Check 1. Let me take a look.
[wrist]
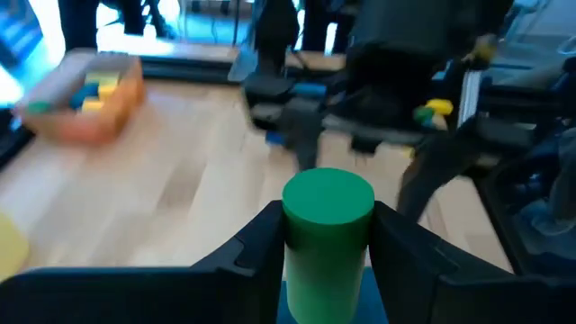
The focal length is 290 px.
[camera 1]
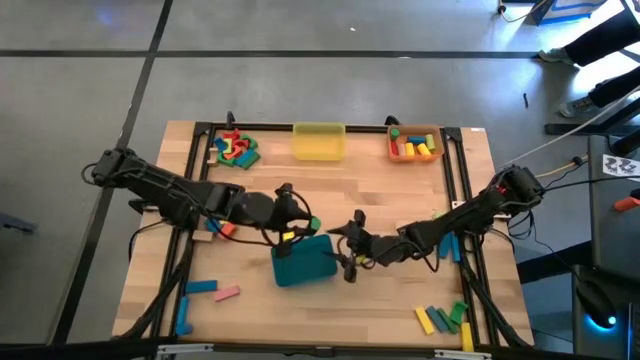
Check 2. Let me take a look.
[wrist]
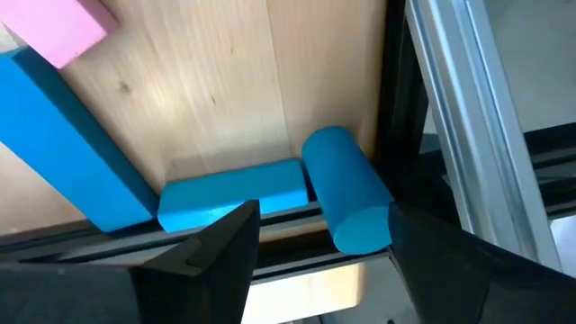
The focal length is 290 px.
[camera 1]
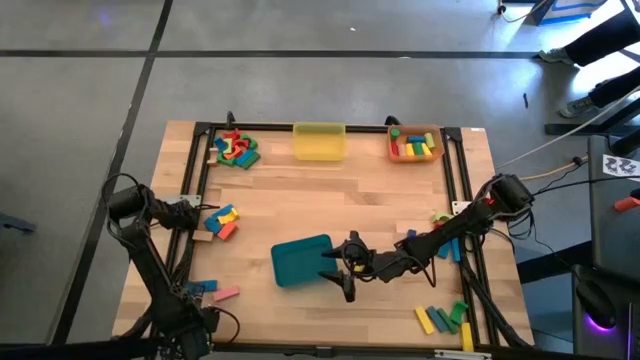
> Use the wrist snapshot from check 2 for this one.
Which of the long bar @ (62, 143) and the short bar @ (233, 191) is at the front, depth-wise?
the long bar
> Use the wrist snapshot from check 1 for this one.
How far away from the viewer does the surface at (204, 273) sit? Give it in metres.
0.036 metres
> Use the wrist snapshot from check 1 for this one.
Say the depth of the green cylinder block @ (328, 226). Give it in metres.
0.085 metres
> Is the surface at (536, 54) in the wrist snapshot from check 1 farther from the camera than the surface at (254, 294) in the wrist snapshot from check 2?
yes
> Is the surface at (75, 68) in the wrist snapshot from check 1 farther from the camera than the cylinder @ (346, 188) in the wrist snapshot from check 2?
yes
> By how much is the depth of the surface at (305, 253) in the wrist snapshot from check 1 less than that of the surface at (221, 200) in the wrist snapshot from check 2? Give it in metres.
0.059 metres
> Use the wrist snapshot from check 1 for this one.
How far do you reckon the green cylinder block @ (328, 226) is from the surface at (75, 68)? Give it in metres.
0.619 metres
